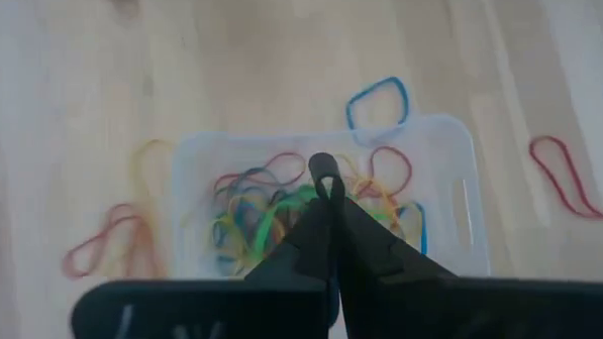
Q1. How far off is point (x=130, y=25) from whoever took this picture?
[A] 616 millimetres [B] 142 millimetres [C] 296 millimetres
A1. C

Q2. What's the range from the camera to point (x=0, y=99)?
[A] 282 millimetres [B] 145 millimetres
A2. A

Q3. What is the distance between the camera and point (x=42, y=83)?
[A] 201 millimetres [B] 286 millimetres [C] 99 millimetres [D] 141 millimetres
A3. B

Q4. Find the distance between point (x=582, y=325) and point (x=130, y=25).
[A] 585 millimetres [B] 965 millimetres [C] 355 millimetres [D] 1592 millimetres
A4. C

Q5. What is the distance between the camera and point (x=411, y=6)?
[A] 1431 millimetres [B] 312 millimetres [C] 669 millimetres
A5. B

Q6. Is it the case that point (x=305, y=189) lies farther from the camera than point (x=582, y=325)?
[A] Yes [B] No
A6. A

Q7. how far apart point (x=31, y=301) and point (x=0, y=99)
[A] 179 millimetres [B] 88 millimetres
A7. A

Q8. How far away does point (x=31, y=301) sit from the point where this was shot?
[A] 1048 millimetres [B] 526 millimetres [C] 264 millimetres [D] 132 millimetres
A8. C

